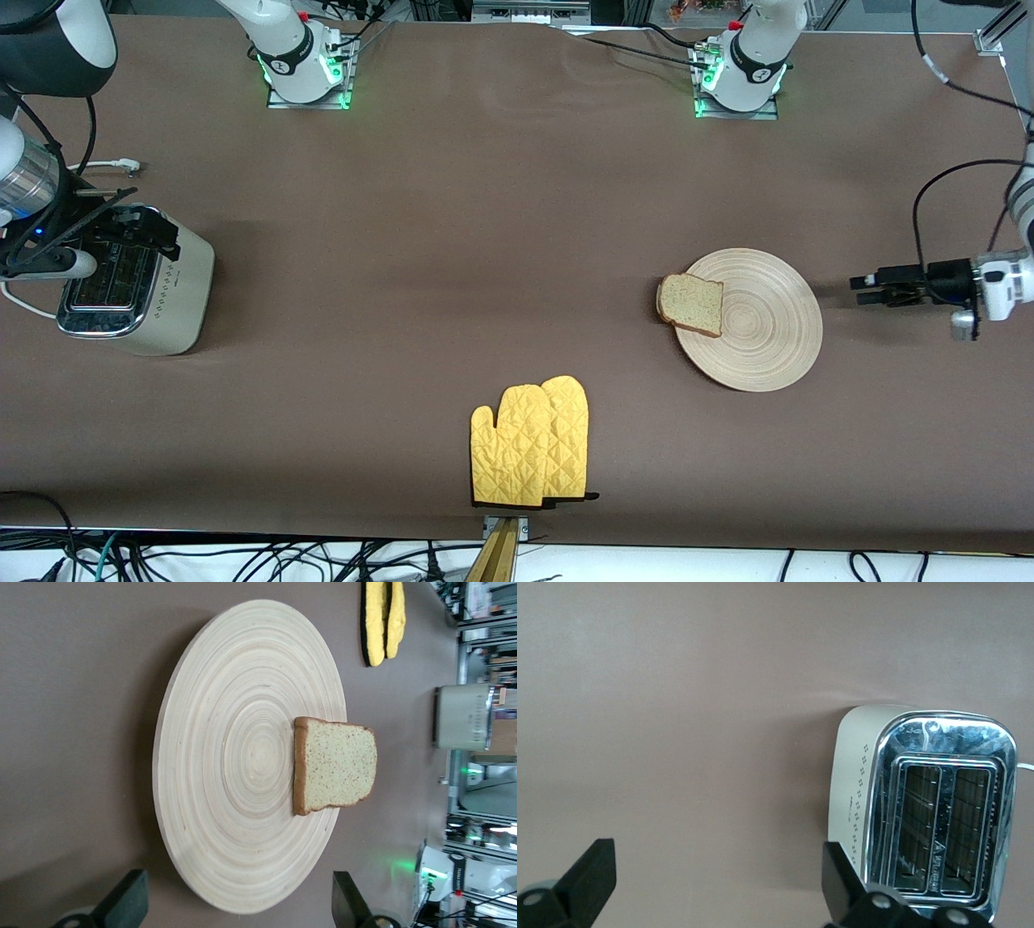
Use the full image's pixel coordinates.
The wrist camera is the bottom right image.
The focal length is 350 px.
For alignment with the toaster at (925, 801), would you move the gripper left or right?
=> right
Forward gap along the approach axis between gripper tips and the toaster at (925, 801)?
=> about 8.3 in
